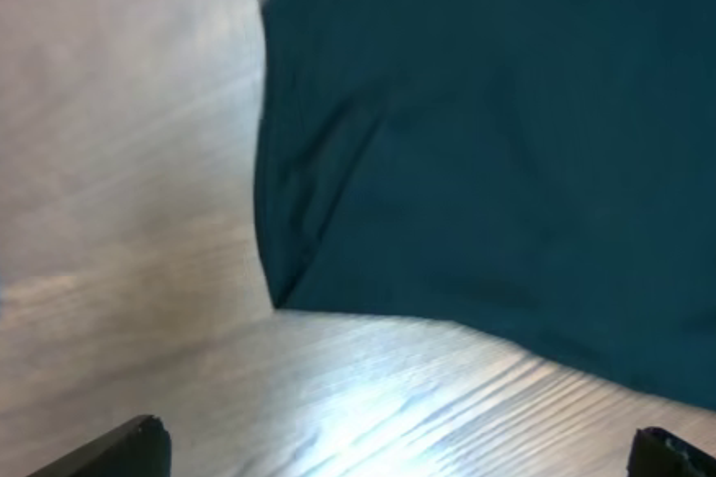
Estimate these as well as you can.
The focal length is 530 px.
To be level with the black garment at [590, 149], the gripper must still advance 31.8 cm.
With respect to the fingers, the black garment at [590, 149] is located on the right.
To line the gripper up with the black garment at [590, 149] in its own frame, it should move 14.0 cm right and 2.9 cm down.
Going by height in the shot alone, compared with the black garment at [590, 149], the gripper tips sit lower.
